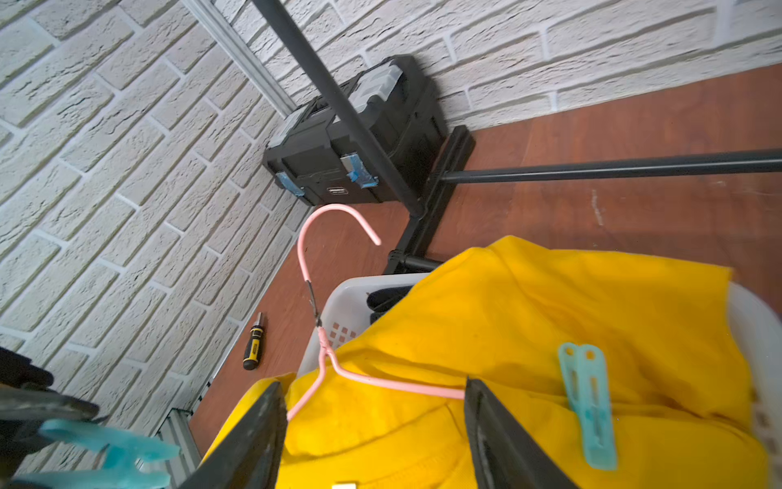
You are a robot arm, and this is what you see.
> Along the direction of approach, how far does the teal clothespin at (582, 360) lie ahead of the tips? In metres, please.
About 0.043 metres
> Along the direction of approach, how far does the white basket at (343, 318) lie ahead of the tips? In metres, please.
About 0.206 metres
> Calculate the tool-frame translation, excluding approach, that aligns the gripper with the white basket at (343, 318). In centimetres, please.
Left: 4.5 centimetres / down: 14.9 centimetres
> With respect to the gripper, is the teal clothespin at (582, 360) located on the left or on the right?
Right
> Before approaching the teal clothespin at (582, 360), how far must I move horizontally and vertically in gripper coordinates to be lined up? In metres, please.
Right: 0.109 metres / down: 0.032 metres
